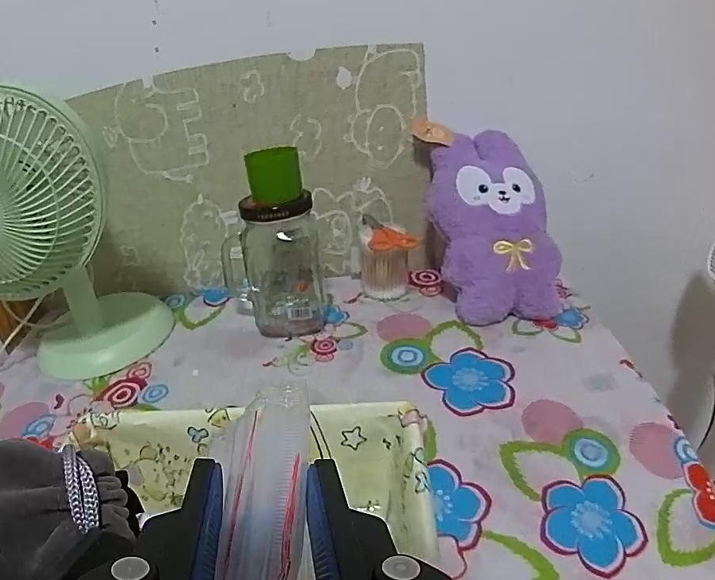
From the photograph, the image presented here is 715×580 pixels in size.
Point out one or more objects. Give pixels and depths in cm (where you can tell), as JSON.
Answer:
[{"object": "fabric box", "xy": [394, 444]}, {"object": "clear plastic zip bag", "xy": [257, 571]}, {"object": "flowered tablecloth", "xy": [545, 444], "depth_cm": 34.6}]

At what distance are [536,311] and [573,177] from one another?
0.226 m

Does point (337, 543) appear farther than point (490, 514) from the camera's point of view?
No

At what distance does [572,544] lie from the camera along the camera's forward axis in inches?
10.36

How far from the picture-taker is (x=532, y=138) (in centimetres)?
57.7

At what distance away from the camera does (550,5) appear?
50.2 cm

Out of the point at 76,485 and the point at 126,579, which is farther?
the point at 76,485

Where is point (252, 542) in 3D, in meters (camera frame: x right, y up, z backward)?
(-0.026, -0.066, -0.115)

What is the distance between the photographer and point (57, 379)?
454 millimetres

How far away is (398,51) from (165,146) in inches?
11.73

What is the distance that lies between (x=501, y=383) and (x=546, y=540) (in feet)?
0.540

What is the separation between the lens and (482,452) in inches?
13.55

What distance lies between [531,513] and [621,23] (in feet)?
1.956

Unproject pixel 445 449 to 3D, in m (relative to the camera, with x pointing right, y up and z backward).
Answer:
(0.069, -0.117, -0.350)

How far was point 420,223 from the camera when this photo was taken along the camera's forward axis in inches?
24.23

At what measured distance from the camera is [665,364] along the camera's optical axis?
2.473 ft

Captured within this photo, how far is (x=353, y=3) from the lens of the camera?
1.617 ft

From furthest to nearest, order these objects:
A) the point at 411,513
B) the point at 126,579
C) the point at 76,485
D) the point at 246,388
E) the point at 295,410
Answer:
the point at 246,388
the point at 411,513
the point at 295,410
the point at 76,485
the point at 126,579
